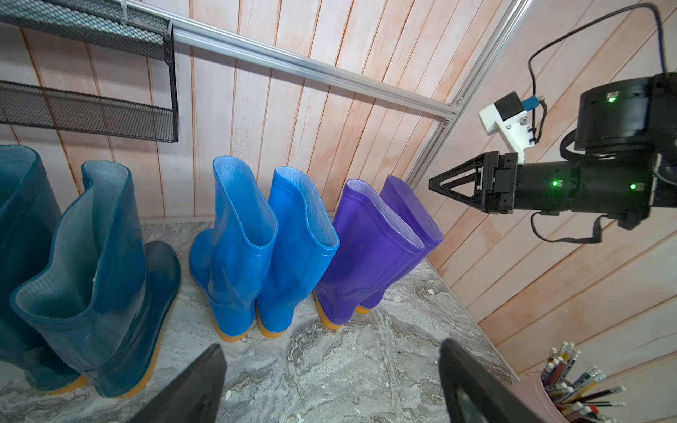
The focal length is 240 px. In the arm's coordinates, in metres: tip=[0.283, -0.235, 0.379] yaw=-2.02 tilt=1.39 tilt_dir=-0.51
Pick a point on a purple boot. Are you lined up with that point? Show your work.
Purple boot: at (379, 247)
Spot straight below the gripper: below the image
Error right in the image ≈ 0.120 m
Error up in the image ≈ 0.220 m
Image right, in the arm's axes = (cos(yaw), sin(yaw)) = (cos(-2.02), sin(-2.02)) = (-0.434, -0.901)
Image up, in the arm's axes = (-sin(yaw), cos(yaw)) = (0.901, -0.434)
Move = error right × image right + error up × image up = 0.120 × (-0.434, -0.901) + 0.220 × (0.901, -0.434) = (0.146, -0.204) m
New position = tip + move = (0.283, -0.235) + (0.146, -0.204) = (0.429, -0.439) m
Distance to move = √(0.146² + (-0.204)²) = 0.251 m
Lined up (within 0.02 m)? 0.251 ≥ 0.02, so no
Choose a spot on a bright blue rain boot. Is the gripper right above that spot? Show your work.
Bright blue rain boot: at (231, 250)
Spot straight below the gripper: below the image
Error right in the image ≈ -0.084 m
Error up in the image ≈ 0.165 m
Image right, in the arm's axes = (cos(yaw), sin(yaw)) = (cos(-2.02), sin(-2.02)) = (-0.434, -0.901)
Image up, in the arm's axes = (-sin(yaw), cos(yaw)) = (0.901, -0.434)
Move = error right × image right + error up × image up = -0.084 × (-0.434, -0.901) + 0.165 × (0.901, -0.434) = (0.185, 0.004) m
New position = tip + move = (0.283, -0.235) + (0.185, 0.004) = (0.468, -0.231) m
Distance to move = √(0.185² + 0.004²) = 0.185 m
Lined up (within 0.02 m)? 0.185 ≥ 0.02, so no
